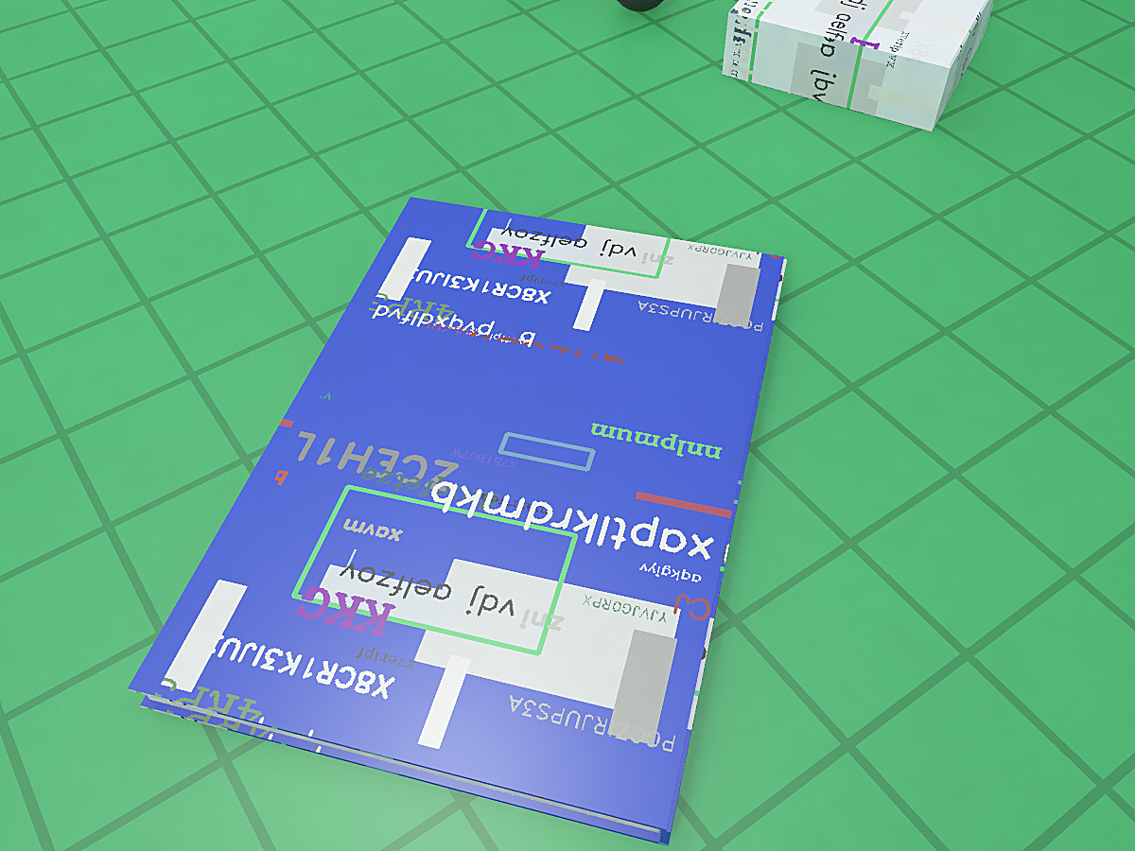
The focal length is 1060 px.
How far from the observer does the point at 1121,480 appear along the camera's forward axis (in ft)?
0.957

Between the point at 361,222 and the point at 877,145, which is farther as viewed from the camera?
the point at 877,145

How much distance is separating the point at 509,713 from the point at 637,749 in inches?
1.18

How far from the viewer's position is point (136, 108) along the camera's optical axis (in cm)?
41.6

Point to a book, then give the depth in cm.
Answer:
[493,519], 27.5 cm

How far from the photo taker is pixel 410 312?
32.5cm

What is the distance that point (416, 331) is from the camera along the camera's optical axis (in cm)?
31.9

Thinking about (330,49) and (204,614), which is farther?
(330,49)

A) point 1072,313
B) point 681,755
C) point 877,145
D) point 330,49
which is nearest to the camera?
point 681,755

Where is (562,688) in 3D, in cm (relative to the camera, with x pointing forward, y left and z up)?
(24.4, 0.1, -6.1)

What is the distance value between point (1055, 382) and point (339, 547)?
213mm

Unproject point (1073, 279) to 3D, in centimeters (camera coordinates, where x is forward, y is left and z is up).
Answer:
(34.4, -16.4, 4.7)

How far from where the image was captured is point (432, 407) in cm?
30.0

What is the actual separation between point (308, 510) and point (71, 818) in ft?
0.291

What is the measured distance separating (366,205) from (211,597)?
0.544 feet

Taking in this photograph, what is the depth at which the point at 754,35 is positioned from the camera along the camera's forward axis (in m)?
0.404

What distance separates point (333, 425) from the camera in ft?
0.972

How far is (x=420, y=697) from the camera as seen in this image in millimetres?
243
